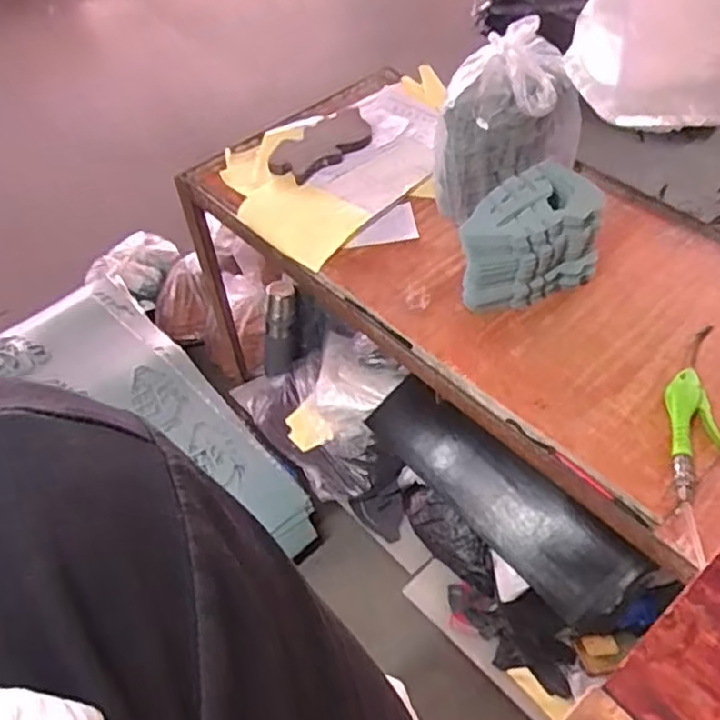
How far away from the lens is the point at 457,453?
1300 millimetres

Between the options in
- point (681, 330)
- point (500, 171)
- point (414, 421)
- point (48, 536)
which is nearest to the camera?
point (48, 536)

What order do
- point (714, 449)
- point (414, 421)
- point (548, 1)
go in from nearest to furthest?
point (714, 449)
point (414, 421)
point (548, 1)

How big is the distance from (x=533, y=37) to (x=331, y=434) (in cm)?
80.4

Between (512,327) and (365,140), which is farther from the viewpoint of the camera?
(365,140)

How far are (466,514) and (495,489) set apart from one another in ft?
0.228

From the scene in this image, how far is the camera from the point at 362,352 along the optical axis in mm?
1408

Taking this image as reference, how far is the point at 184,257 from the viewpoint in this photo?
186.5cm

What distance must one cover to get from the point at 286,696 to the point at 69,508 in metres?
0.077

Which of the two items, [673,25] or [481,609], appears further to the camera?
[481,609]

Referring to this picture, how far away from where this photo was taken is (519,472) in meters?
1.249

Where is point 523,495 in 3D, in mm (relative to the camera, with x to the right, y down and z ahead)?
(293, 243, 1240)

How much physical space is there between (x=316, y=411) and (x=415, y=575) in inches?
14.86

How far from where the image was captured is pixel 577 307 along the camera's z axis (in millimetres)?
964

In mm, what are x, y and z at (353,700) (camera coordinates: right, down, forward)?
(-2, 103, 209)

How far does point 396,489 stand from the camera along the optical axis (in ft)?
4.454

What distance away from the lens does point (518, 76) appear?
3.050 feet

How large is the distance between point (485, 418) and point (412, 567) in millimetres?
555

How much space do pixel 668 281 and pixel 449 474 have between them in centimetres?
52.1

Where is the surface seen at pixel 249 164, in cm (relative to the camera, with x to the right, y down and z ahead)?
(-19.3, -34.2, 120.5)

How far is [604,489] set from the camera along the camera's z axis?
2.621 ft

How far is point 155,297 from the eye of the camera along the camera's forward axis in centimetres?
190.0

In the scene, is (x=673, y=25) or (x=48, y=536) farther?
(x=673, y=25)
